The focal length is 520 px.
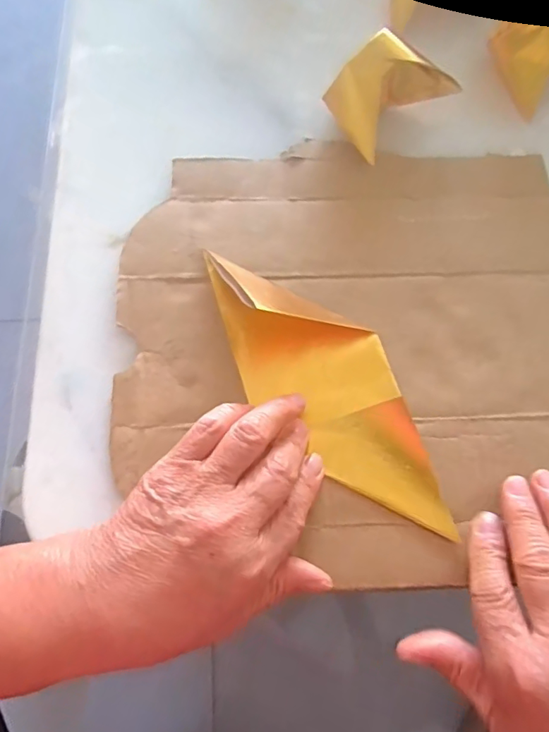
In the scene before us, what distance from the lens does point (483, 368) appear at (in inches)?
12.43

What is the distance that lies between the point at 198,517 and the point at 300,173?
242 mm

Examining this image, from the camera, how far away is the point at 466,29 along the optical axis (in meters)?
0.394

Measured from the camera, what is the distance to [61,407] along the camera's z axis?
1.026ft

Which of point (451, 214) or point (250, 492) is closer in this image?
point (250, 492)

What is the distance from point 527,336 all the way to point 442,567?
0.145 m

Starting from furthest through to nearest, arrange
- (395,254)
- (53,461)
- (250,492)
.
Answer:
1. (395,254)
2. (53,461)
3. (250,492)

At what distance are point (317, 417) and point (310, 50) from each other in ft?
0.926

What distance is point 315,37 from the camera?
399 mm

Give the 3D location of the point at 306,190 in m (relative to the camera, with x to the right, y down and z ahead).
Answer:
(0.022, -0.119, 0.355)

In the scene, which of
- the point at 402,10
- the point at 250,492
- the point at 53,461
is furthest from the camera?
the point at 402,10

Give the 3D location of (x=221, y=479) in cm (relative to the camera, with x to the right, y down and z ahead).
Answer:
(-2.5, 5.3, 24.5)

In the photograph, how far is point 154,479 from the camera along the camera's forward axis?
0.814 feet

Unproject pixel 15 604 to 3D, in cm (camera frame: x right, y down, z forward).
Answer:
(-10.7, 9.9, 21.6)

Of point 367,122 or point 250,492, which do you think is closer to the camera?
point 250,492

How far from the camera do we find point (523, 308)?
32.3 cm

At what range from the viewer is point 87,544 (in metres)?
0.236

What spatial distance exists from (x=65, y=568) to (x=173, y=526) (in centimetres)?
4.9

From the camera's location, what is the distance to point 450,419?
0.306 m

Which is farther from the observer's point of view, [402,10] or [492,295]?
[402,10]

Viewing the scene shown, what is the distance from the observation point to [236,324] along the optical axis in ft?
1.066

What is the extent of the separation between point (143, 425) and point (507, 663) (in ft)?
0.706

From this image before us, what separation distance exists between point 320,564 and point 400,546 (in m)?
0.045
